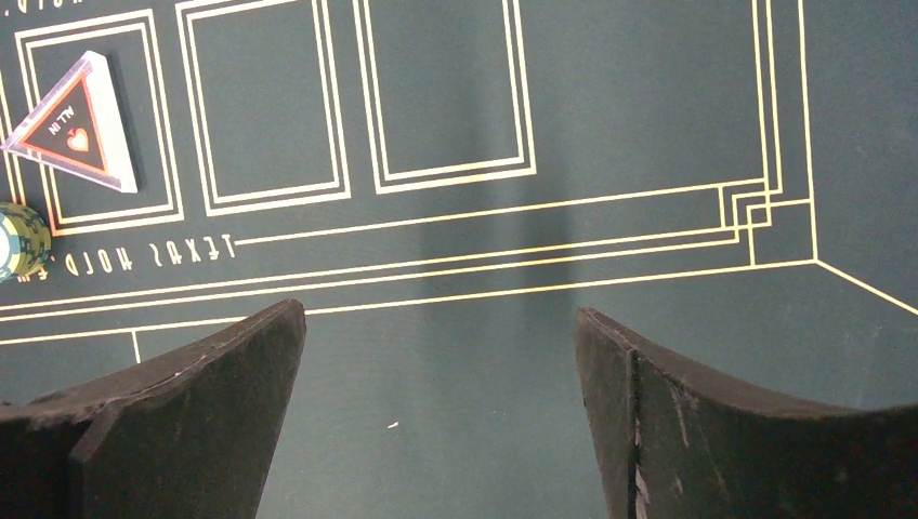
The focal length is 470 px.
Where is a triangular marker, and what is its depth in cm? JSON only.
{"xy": [68, 135], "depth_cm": 23.4}
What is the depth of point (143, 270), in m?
0.247
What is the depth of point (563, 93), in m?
0.216
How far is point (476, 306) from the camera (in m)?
0.229
